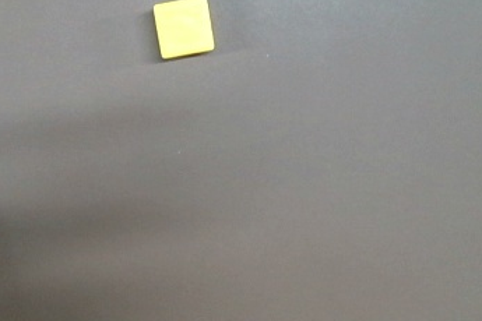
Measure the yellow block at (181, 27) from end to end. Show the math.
Physical size ~ 5.1 cm
Edges: (157, 32), (210, 22)
Size in the image = sqrt((210 - 157)**2 + (32 - 22)**2) = 54 px
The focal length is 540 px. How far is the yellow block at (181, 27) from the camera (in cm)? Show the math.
Distance = focal length * physical size / size in the image = 540 * 5.1 / 54 = 51.0 cm
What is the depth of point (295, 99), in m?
0.559
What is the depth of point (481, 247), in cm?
59.7
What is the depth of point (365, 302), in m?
0.616
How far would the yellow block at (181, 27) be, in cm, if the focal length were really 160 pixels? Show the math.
Distance = focal length * physical size / size in the image = 160 * 5.1 / 54 = 15.1 cm
